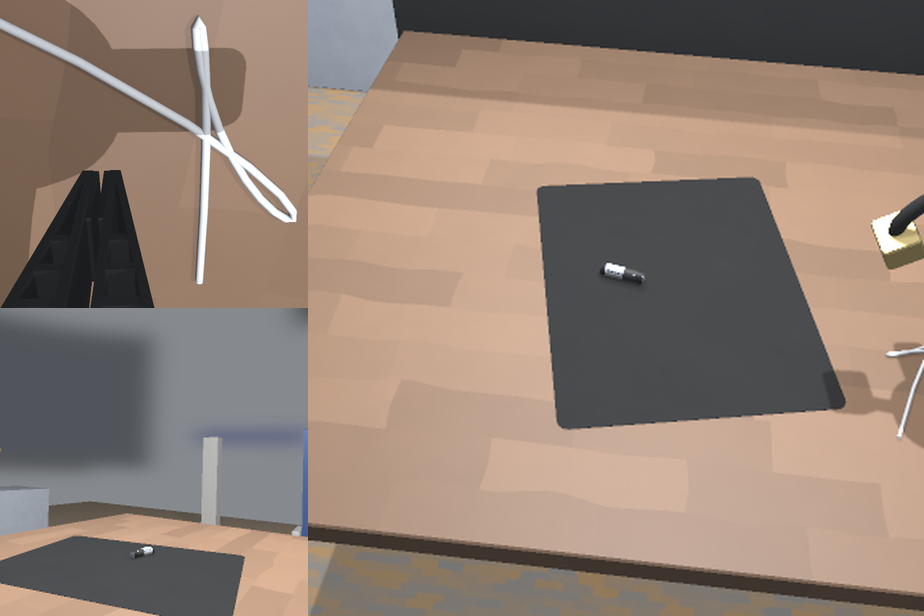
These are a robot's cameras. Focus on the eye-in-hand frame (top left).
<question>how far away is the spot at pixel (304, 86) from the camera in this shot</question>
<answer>17.8 centimeters</answer>
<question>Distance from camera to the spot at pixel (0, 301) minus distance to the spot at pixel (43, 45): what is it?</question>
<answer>7.0 centimeters</answer>
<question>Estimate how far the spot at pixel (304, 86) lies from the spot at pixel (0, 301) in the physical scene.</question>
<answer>18.5 centimeters</answer>
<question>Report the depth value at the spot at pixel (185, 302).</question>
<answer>23.7 centimeters</answer>
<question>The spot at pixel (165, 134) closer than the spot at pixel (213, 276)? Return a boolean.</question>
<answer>True</answer>
